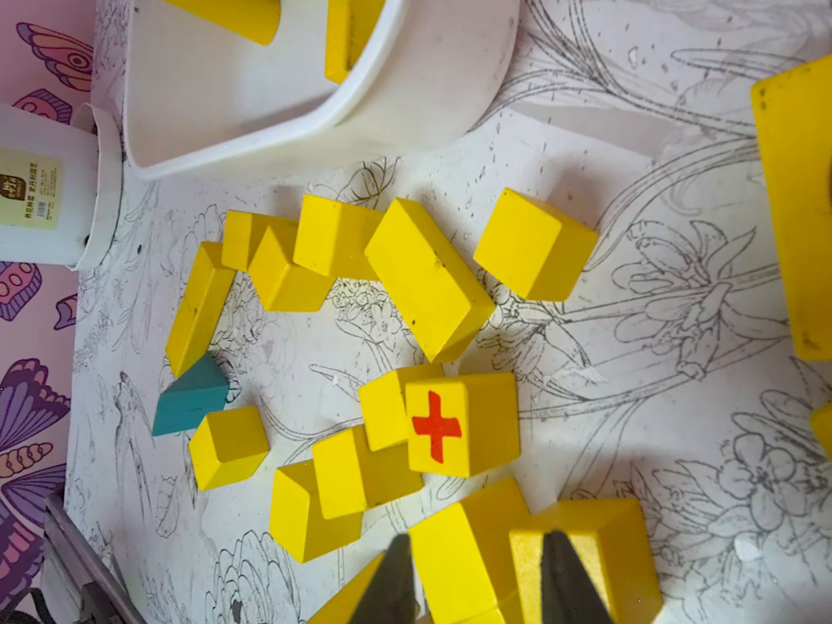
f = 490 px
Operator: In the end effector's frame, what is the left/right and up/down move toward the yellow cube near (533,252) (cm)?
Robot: Right: 1.6 centimetres / up: 3.1 centimetres.
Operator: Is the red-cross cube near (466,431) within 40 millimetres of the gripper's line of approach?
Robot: Yes.
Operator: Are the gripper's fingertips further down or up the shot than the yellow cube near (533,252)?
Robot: Down.
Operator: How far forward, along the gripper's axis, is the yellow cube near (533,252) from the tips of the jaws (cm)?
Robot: 7.3 centimetres.
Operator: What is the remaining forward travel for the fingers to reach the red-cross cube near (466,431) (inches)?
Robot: 2.2 inches.
